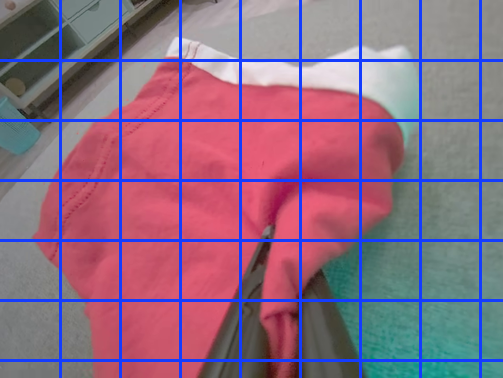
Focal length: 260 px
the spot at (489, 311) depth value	0.074 m.
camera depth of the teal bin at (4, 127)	1.572 m.
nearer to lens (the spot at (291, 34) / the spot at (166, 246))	The spot at (166, 246).
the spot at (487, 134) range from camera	0.106 m.
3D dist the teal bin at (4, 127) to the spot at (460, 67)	2.095 m.
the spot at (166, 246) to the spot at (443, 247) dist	0.109 m.
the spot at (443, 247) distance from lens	0.091 m.
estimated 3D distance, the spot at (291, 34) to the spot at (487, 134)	0.200 m.
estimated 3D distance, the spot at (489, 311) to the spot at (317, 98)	0.106 m.
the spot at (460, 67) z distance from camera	0.135 m.
